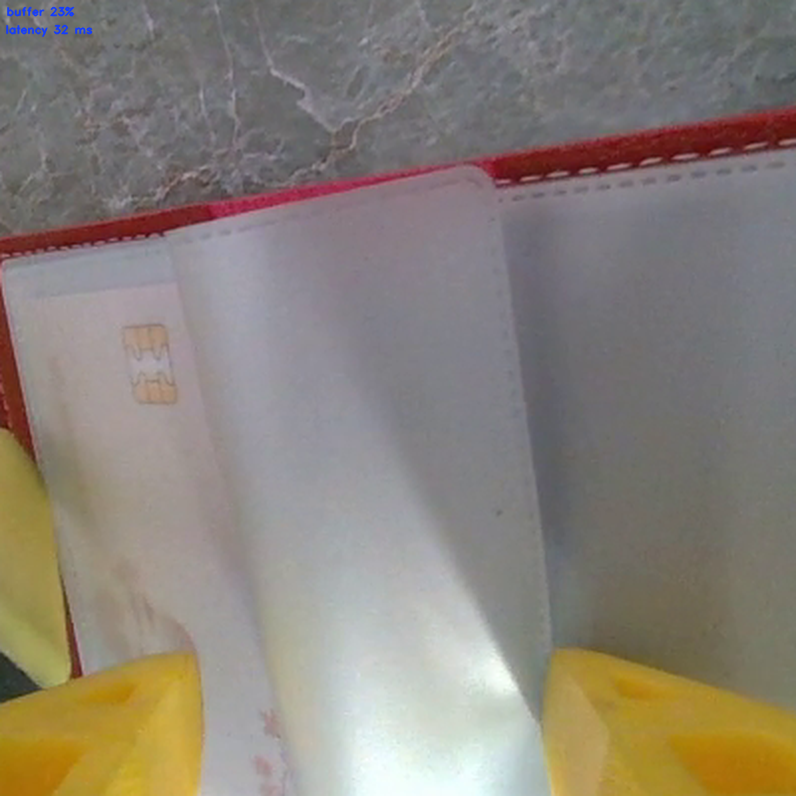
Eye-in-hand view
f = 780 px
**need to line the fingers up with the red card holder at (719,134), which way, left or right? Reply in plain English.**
Relative to the gripper, the red card holder at (719,134) is on the right.

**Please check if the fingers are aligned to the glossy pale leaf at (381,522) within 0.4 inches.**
no

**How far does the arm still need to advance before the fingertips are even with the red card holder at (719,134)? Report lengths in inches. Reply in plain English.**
Projected onto the approach axis, the distance from the fingertips to the red card holder at (719,134) comes to 0.3 inches.

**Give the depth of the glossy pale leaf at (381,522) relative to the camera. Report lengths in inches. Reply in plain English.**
The distance between the lens and the glossy pale leaf at (381,522) is 3.4 inches.

